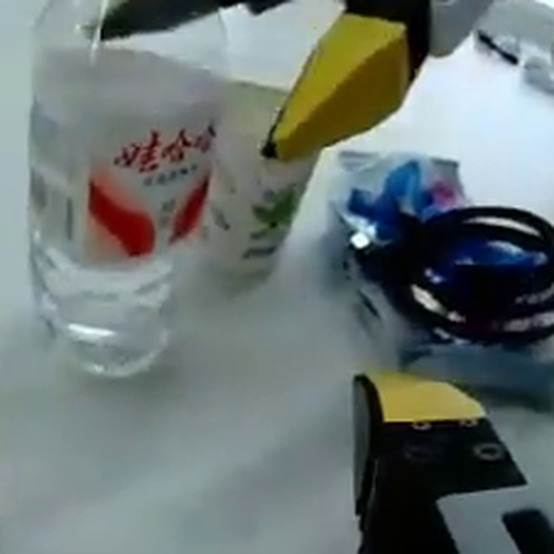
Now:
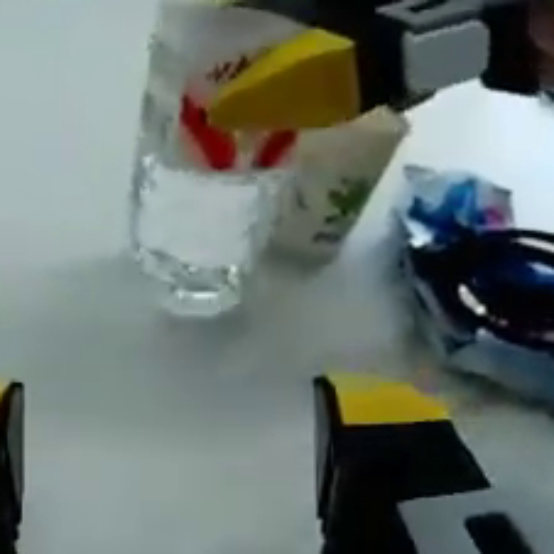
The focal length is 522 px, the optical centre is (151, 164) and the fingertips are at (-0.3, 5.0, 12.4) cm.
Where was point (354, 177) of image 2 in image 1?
[279, 189]
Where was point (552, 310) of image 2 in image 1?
[515, 294]
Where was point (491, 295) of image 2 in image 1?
[446, 289]
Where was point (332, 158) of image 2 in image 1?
[251, 173]
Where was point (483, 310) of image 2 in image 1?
[439, 307]
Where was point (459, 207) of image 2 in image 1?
[403, 193]
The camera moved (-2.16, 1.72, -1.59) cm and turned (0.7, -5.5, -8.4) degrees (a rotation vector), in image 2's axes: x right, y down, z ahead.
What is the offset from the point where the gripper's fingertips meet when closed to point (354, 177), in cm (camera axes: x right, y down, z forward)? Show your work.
Match in image 1: (279, 189)
Lens distortion: small
Without the rotation = (279, 189) rotated by (-0.7, 5.5, 8.4) degrees = (328, 219)
Disparity in y = 219 - 177 = 42 px
Pixels from centre = 219 - 164 = 55 px
Depth = (focal length * move down - pixels from centre * move ahead) / disparity = (522 * 1.72 - 55 * (-1.59)) / 42 = (897.84 - (-87.45)) / 42 = 985.29 / 42 = 23.5 cm
Right of the camera: about 9.6 cm
Down from the camera: about 0.6 cm
From the fingertips = (right, down, depth) - fingertips = (9.6, 0.6, 23.5) - (-0.3, 5.0, 12.4) = (9.9, -4.4, 11.1) cm
Would the fingertips close on that exact spot? no
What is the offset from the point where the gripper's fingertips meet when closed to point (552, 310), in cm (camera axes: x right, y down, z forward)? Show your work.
Match in image 1: (515, 294)
Lens distortion: large, but it has little effect on this depth
Without the rotation = (515, 294) rotated by (-0.7, 5.5, 8.4) degrees = (570, 371)
Disparity in y = 371 - 310 = 61 px
Pixels from centre = 371 - 164 = 207 px
Depth = (focal length * move down - pixels from centre * move ahead) / disparity = (522 * 1.72 - 207 * (-1.59)) / 61 = (897.84 - (-329.13)) / 61 = 1226.97 / 61 = 20.1 cm
Right of the camera: about 20.6 cm
Down from the camera: about 7.5 cm
From the fingertips = (right, down, depth) - fingertips = (20.6, 7.5, 20.1) - (-0.3, 5.0, 12.4) = (20.9, 2.5, 7.7) cm
Would the fingertips close on that exact spot? no
